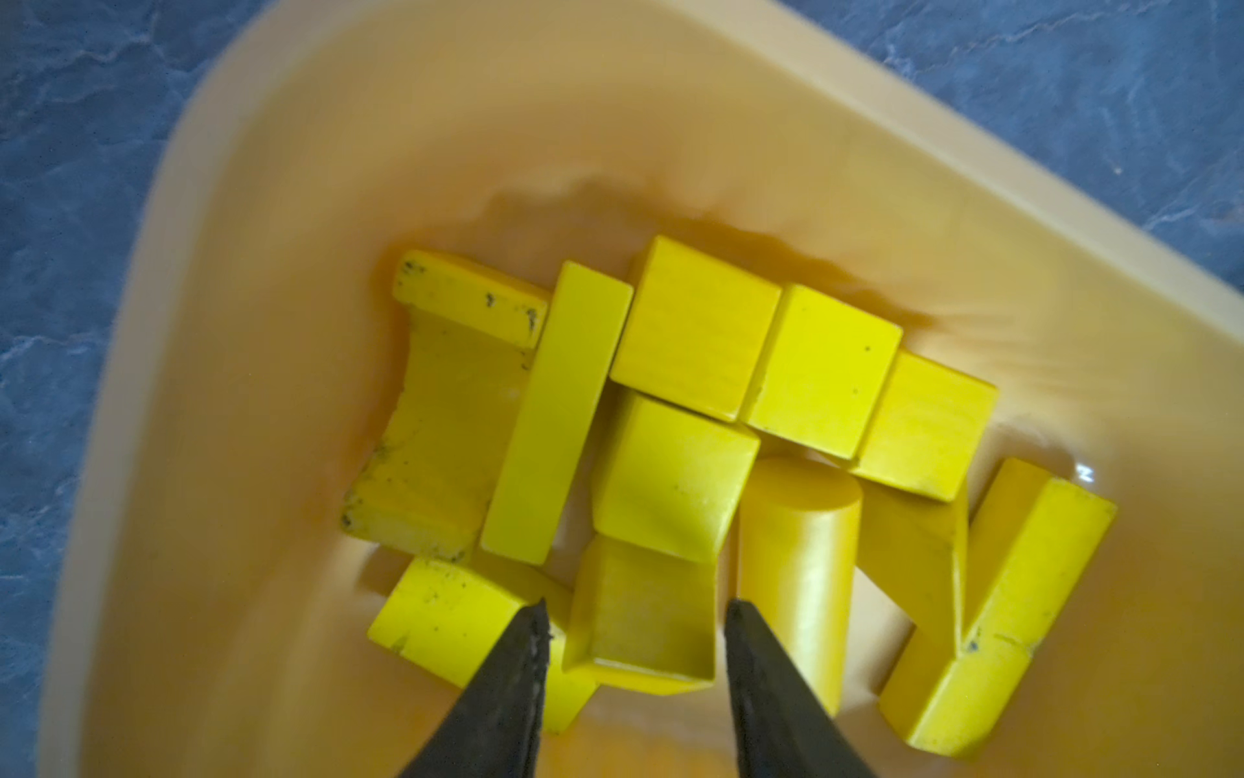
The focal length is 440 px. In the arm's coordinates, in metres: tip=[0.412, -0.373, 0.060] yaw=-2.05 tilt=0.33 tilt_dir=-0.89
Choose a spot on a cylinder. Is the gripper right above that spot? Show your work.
Cylinder: pixel (797, 552)
Where the gripper would land: (627, 630)
Gap right in the picture ≈ 0.042 m
Gap up in the picture ≈ 0.010 m
Picture right, in the arm's axes = (cos(yaw), sin(yaw)) = (cos(-2.05), sin(-2.05)) = (-0.461, -0.887)
Picture up, in the arm's axes = (-sin(yaw), cos(yaw)) = (0.887, -0.461)
Move = gap right × picture right + gap up × picture up = 0.042 × (-0.461, -0.887) + 0.010 × (0.887, -0.461) = (-0.010, -0.042) m
Goal = tip + move = (0.412, -0.373) + (-0.010, -0.042) = (0.402, -0.415) m
Length of the move = √((-0.010)² + (-0.042)²) = 0.043 m
Lined up (within 0.02 m)? 0.043 ≥ 0.02, so no
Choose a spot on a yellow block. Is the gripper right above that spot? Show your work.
Yellow block: pixel (640, 620)
Where the gripper would land: (627, 630)
Gap right in the picture ≈ 0.003 m
Gap up in the picture ≈ 0.001 m
Picture right, in the arm's axes = (cos(yaw), sin(yaw)) = (cos(-2.05), sin(-2.05)) = (-0.461, -0.887)
Picture up, in the arm's axes = (-sin(yaw), cos(yaw)) = (0.887, -0.461)
Move = gap right × picture right + gap up × picture up = 0.003 × (-0.461, -0.887) + 0.001 × (0.887, -0.461) = (0.000, -0.003) m
Goal = tip + move = (0.412, -0.373) + (0.000, -0.003) = (0.412, -0.376) m
Length of the move = √(0.000² + (-0.003)²) = 0.003 m
Lined up (within 0.02 m)? 0.003 < 0.02, so yes
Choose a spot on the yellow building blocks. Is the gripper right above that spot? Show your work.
Yellow building blocks: pixel (694, 329)
Where the gripper would land: (627, 630)
Gap right in the picture ≈ 0.015 m
Gap up in the picture ≈ 0.061 m
Picture right, in the arm's axes = (cos(yaw), sin(yaw)) = (cos(-2.05), sin(-2.05)) = (-0.461, -0.887)
Picture up, in the arm's axes = (-sin(yaw), cos(yaw)) = (0.887, -0.461)
Move = gap right × picture right + gap up × picture up = 0.015 × (-0.461, -0.887) + 0.061 × (0.887, -0.461) = (0.047, -0.041) m
Goal = tip + move = (0.412, -0.373) + (0.047, -0.041) = (0.459, -0.414) m
Length of the move = √(0.047² + (-0.041)²) = 0.062 m
Lined up (within 0.02 m)? 0.062 ≥ 0.02, so no
